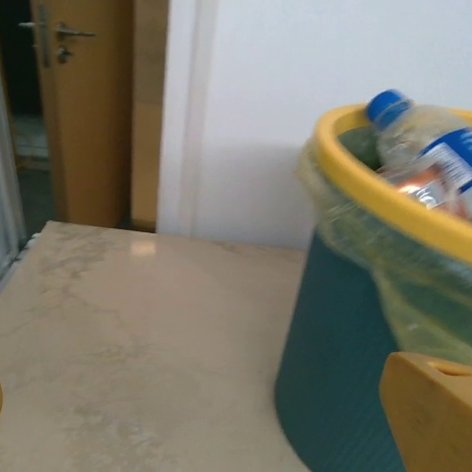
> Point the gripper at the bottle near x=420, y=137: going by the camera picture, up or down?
up
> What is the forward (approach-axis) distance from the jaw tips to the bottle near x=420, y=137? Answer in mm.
204 mm
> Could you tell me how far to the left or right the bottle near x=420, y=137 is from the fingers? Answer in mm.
166 mm right
